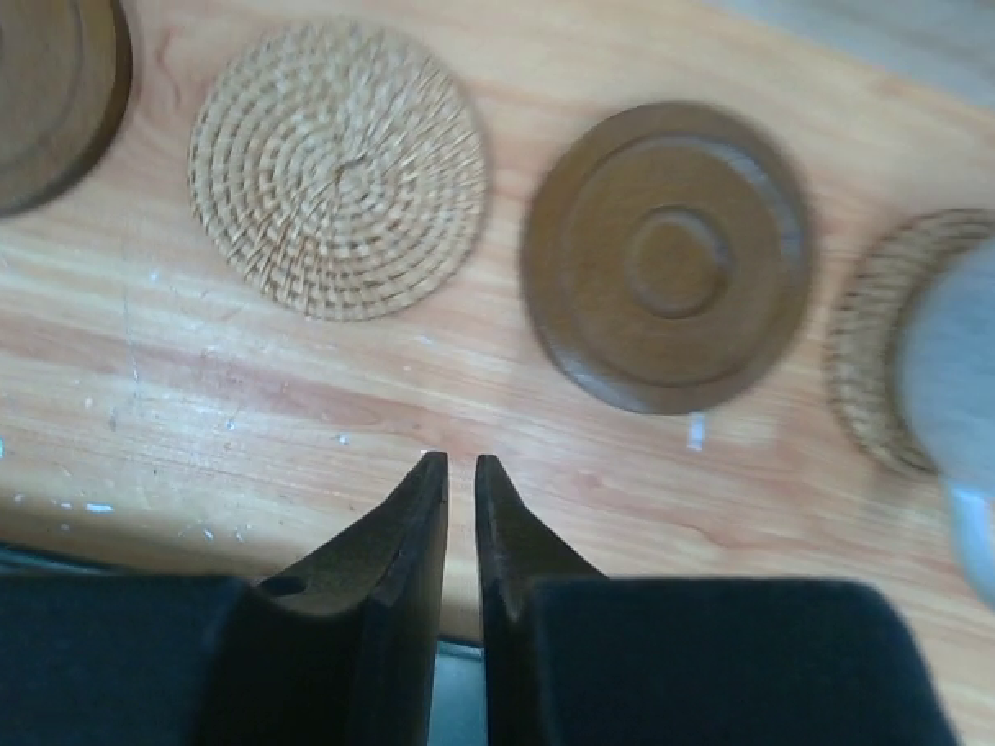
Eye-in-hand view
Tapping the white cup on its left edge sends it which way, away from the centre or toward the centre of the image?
away from the centre
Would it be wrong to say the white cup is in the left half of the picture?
yes
